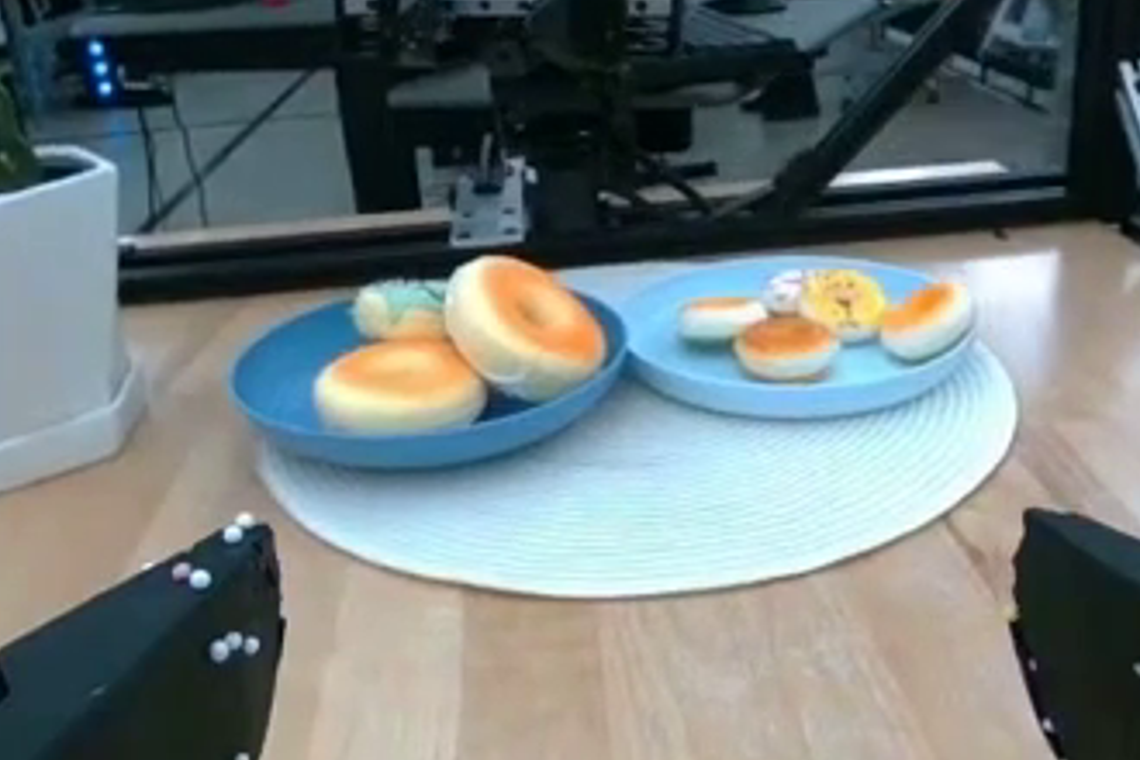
Prompt: How far should the jaws open to grab the big donuts, in metres? Round it.
Response: Approximately 0.08 m

